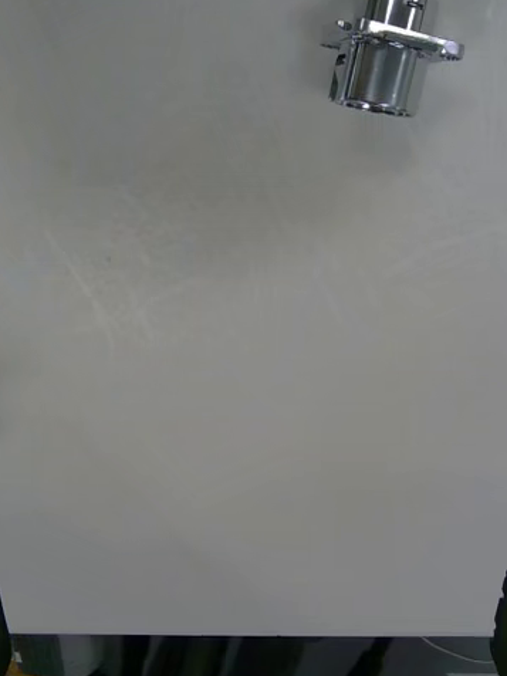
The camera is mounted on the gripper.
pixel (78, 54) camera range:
197 mm
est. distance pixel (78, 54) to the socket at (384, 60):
108 mm
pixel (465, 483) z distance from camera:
261 mm
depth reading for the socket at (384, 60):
160 mm
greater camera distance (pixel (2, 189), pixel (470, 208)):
pixel (2, 189)
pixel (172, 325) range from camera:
257 mm
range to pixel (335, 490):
290 mm
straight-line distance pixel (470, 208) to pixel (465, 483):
137 mm
